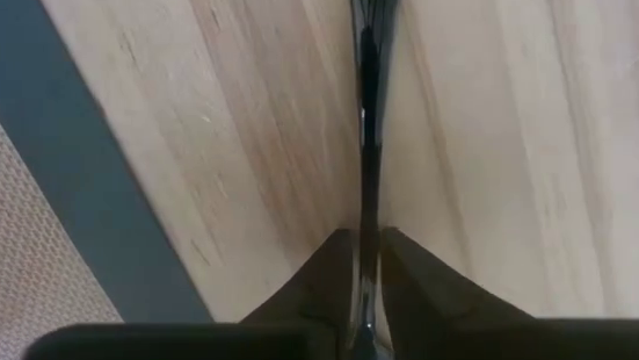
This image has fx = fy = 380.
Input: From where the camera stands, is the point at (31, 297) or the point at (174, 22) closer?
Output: the point at (174, 22)
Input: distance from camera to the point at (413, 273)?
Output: 7.6 cm
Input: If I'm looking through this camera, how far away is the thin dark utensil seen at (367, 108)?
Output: 9.3 cm
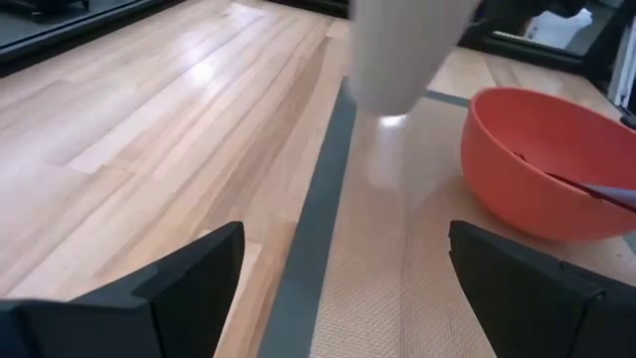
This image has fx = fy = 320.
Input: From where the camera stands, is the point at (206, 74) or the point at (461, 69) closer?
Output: the point at (206, 74)
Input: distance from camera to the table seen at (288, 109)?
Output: 33.6 cm
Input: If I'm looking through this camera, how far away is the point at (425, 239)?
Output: 23.7 cm
